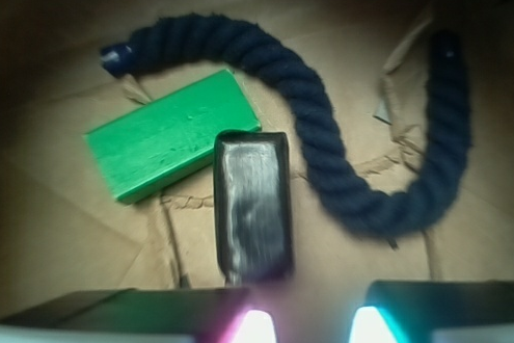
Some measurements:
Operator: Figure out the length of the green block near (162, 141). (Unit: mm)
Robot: I'd say 62 mm.
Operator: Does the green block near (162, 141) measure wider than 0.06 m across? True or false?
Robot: False.
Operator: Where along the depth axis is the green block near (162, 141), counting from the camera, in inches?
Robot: The camera is 5.1 in from the green block near (162, 141).
